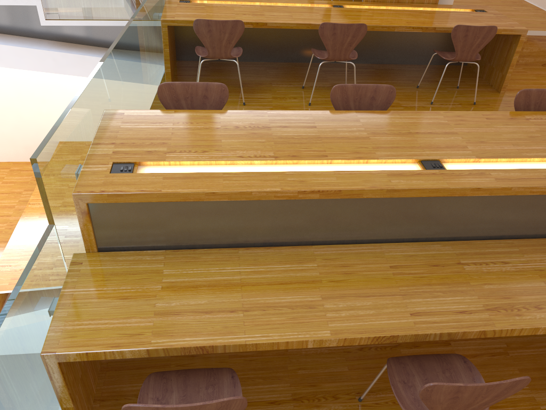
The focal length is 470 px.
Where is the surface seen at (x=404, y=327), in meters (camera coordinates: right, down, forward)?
(0.51, 0.48, 1.84)

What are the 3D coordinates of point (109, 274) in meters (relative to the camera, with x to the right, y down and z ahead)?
(-0.68, 0.29, 1.97)

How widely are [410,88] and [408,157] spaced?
8.15ft

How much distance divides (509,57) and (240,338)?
3963 mm

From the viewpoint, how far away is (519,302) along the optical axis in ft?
6.48

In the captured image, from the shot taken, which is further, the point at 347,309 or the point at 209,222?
the point at 209,222

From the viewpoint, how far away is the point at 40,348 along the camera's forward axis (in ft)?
6.08

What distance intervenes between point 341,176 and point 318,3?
296 centimetres

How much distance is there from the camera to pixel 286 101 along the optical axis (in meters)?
4.11

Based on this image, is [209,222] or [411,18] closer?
[209,222]

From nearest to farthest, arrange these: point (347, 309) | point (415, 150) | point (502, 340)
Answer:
point (347, 309) → point (415, 150) → point (502, 340)

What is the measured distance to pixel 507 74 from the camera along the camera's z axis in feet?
14.5

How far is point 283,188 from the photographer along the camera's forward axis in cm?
200

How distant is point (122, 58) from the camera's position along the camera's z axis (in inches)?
116

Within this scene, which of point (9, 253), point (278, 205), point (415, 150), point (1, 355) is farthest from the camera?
point (9, 253)

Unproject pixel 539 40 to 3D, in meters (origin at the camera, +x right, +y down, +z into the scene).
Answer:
(2.85, -1.76, 5.06)

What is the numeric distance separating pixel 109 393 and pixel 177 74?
308 centimetres

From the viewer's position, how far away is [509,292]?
2.02 metres

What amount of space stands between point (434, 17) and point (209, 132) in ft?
9.70

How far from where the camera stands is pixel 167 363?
2.34 meters

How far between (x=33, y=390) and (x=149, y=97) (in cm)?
254

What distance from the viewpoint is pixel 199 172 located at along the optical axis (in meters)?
2.05

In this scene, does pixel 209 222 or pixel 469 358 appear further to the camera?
pixel 469 358
